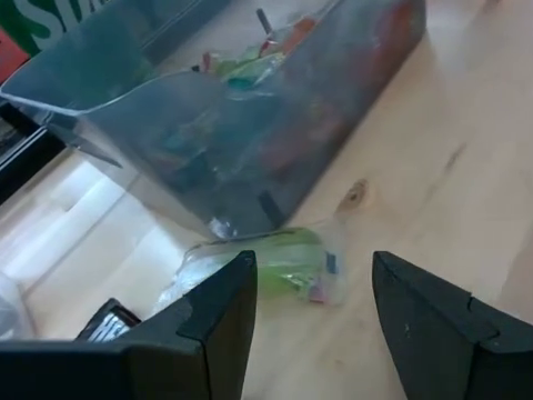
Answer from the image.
Question: Shifting the dark bar at pixel column 107, row 320 which way, left or right in the camera view, would widen the horizontal gap between it and the green wrapped candy at pixel column 270, row 267?
(1) left
(2) right
Answer: 1

Question: Suppose the green wrapped candy at pixel column 270, row 267 is moved to where the dark bar at pixel column 107, row 320 now sits. Which way does it go in the image, right or left?
(1) right
(2) left
Answer: 2

